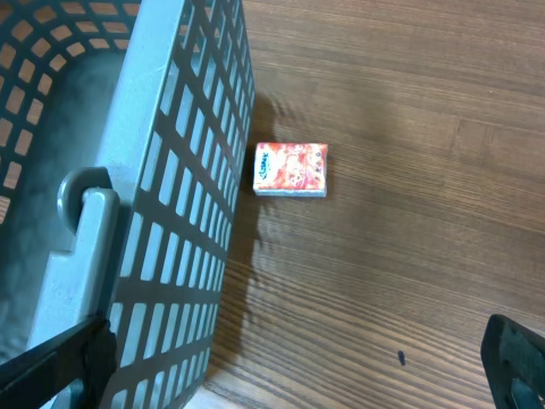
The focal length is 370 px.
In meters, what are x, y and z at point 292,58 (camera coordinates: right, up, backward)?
(0.025, 0.176, -0.442)

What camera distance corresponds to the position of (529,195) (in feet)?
1.158

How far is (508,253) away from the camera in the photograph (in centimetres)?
34.1

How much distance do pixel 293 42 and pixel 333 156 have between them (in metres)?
0.159

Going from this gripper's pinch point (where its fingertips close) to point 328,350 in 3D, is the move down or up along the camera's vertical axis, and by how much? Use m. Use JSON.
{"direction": "down", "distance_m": 0.104}

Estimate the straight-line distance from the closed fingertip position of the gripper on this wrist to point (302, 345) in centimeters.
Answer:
27.3

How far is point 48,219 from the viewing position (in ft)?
1.294

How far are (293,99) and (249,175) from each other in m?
0.104

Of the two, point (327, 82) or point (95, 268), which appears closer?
point (95, 268)

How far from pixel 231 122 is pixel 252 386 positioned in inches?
9.52

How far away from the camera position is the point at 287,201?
1.282ft

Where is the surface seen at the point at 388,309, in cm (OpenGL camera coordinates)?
(11.2, -10.1, -34.5)

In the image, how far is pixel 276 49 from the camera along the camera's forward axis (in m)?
0.449

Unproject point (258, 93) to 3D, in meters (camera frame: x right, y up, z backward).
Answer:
(-0.016, 0.130, -0.435)

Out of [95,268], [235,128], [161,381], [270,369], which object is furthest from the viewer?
[270,369]

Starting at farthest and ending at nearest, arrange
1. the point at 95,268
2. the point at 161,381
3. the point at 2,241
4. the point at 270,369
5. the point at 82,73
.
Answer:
the point at 82,73 → the point at 2,241 → the point at 270,369 → the point at 161,381 → the point at 95,268

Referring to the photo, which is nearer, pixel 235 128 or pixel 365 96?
pixel 235 128

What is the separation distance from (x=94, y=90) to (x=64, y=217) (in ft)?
1.241

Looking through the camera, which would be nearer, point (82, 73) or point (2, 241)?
point (2, 241)

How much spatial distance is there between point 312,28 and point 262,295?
32.3 centimetres

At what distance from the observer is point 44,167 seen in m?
0.409

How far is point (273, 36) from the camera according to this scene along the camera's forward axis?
45.5 centimetres

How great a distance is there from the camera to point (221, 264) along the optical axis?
34.0 centimetres

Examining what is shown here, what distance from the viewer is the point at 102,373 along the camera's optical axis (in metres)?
0.093

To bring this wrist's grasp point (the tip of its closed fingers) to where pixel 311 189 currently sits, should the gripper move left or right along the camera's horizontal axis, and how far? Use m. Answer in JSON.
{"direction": "right", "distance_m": 0.034}

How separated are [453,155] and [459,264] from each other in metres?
0.116

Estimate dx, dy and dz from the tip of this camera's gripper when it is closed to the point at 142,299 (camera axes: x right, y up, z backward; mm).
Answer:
(-59, -5, -60)
